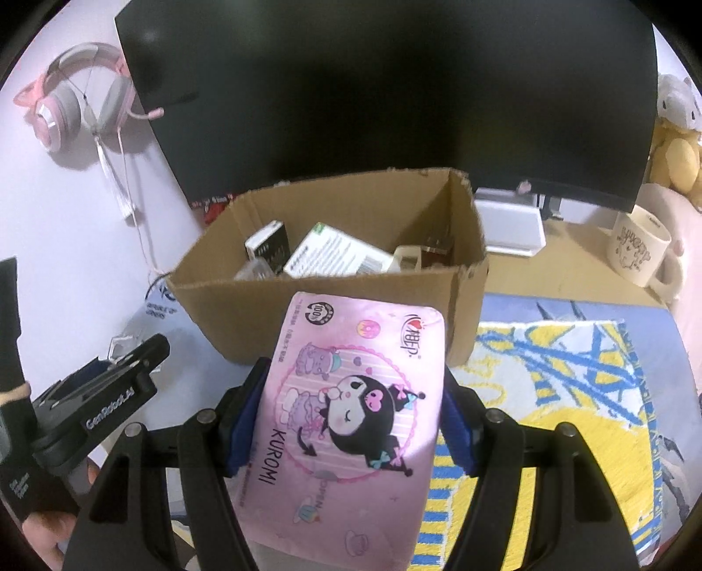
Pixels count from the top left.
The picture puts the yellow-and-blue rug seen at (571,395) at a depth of 153 mm.
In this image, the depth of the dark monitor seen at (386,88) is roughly 188 mm.
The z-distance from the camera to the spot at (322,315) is 107 mm.
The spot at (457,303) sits 137 mm from the camera.
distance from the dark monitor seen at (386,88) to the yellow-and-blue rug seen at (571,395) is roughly 304 mm
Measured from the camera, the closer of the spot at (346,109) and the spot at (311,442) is the spot at (311,442).
